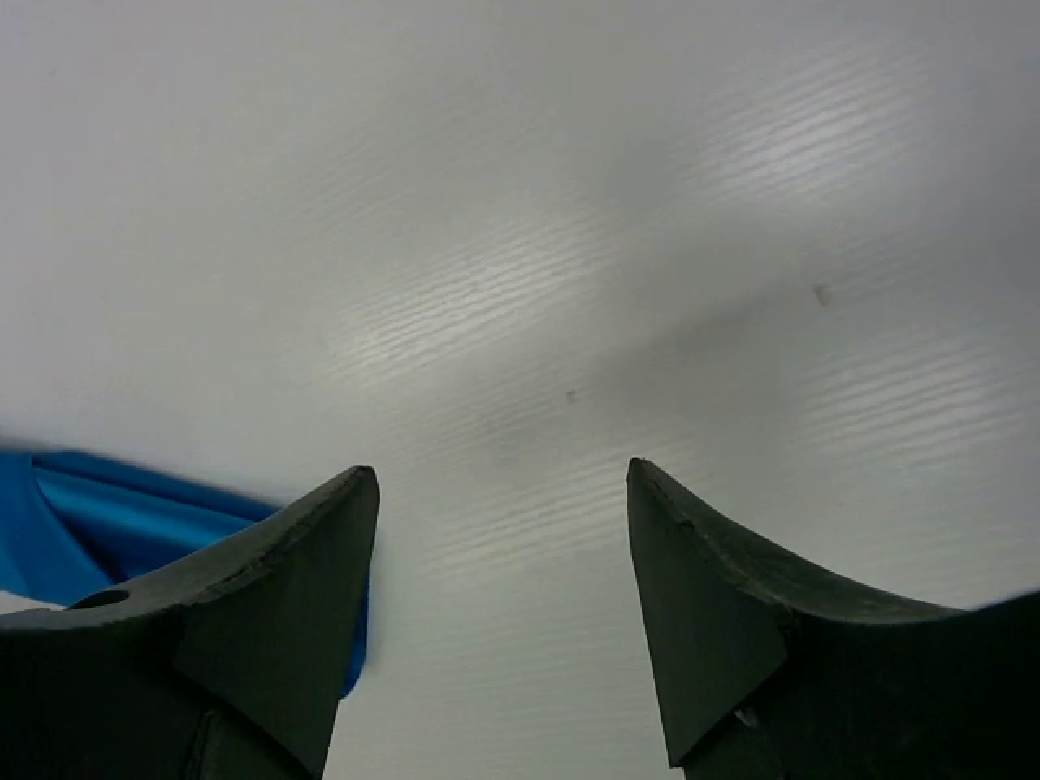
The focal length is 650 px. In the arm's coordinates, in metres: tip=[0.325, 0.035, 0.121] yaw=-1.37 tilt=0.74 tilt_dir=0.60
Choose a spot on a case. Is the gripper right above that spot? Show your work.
Case: pixel (98, 512)
Going straight down, the gripper lands at: (598, 395)
Gap right in the image ≈ -0.246 m
Gap up in the image ≈ -0.069 m
Image right, in the arm's axes = (cos(yaw), sin(yaw)) = (cos(-1.37), sin(-1.37)) = (0.199, -0.980)
Image up, in the arm's axes = (-sin(yaw), cos(yaw)) = (0.980, 0.199)
Move = gap right × image right + gap up × image up = -0.246 × (0.199, -0.980) + (-0.069) × (0.980, 0.199) = (-0.117, 0.227) m
New position = tip + move = (0.325, 0.035) + (-0.117, 0.227) = (0.208, 0.262) m
Distance to move = √((-0.117)² + 0.227²) = 0.255 m
Lined up (within 0.02 m)? 0.255 ≥ 0.02, so no
